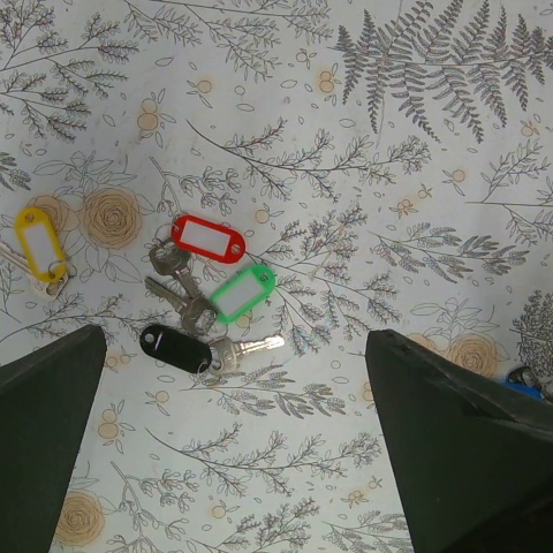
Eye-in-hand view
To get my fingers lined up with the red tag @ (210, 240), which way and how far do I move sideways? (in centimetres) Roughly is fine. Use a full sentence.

In the left-right direction, the red tag @ (210, 240) is displaced from the claw by 2 cm left.

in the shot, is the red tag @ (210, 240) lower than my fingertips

No.

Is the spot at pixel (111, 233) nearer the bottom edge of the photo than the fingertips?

No.

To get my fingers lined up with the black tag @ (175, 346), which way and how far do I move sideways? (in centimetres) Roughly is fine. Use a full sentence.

In the left-right direction, the black tag @ (175, 346) is displaced from the claw by 4 cm left.

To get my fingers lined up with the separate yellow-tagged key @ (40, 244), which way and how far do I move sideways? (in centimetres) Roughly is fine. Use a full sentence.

In the left-right direction, the separate yellow-tagged key @ (40, 244) is displaced from the claw by 12 cm left.

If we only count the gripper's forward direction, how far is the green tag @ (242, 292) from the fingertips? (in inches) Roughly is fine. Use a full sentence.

Along the gripper's pointing direction, the green tag @ (242, 292) lies ahead of the fingertips by 4 in.

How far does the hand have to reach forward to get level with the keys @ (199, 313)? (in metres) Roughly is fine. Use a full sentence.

The approach depth from the fingertips to the keys @ (199, 313) is about 0.09 m.

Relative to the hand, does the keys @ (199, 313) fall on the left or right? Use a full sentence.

Aligning the TCP with the keys @ (199, 313) requires a shift to the left.

